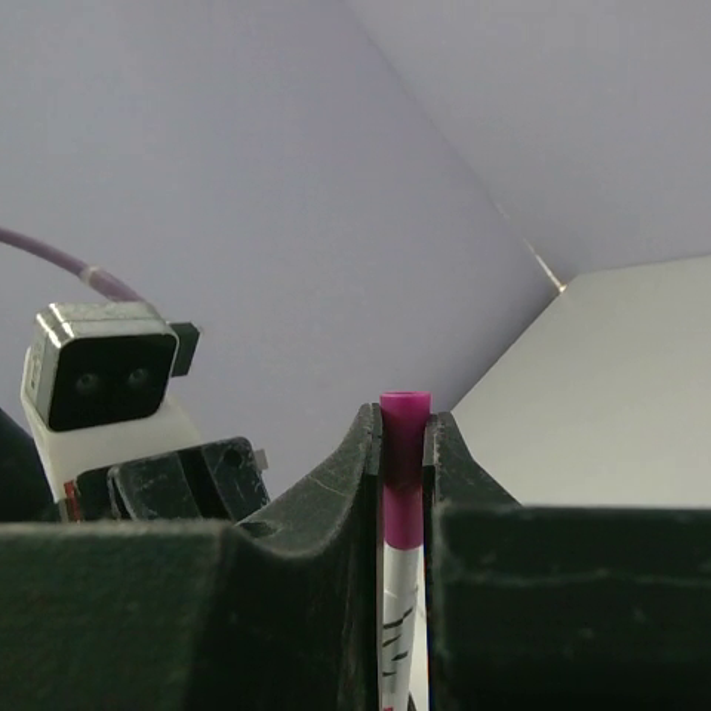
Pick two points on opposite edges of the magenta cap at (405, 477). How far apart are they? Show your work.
Real size ~ 4.0 cm
Endpoints: (405, 391), (405, 548)
Size in pixels = 548 - 391 = 157 px
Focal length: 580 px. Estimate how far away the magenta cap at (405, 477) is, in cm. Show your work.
Depth = focal length * real size / size in pixels = 580 * 4.0 / 157 = 14.8 cm
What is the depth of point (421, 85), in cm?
82.1
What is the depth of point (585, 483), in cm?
51.8
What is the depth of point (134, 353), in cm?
21.1
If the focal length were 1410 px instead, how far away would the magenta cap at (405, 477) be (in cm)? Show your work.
Depth = focal length * real size / size in pixels = 1410 * 4.0 / 157 = 35.9 cm
